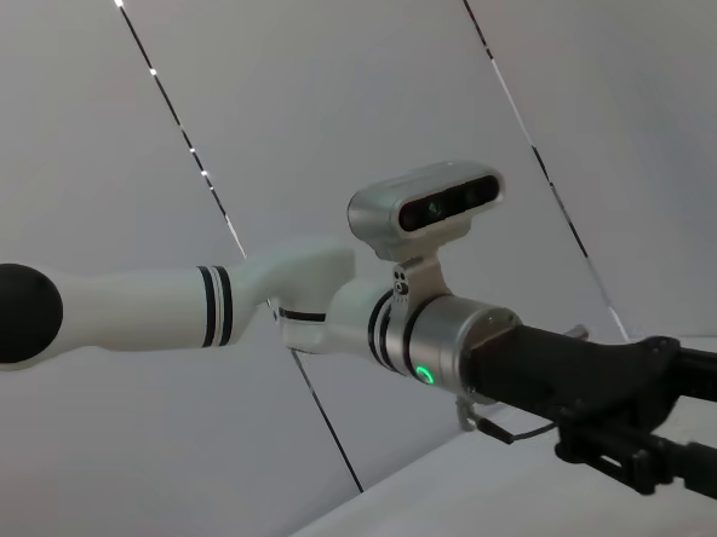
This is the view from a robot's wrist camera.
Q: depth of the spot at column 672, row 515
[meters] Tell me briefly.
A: Its depth is about 0.503 m.
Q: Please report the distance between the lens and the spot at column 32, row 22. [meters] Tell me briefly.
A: Maybe 0.839 m.
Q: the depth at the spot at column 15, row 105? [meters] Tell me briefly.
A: It's 0.830 m away.
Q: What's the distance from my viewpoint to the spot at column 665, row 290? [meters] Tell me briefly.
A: 0.871 m from the camera.
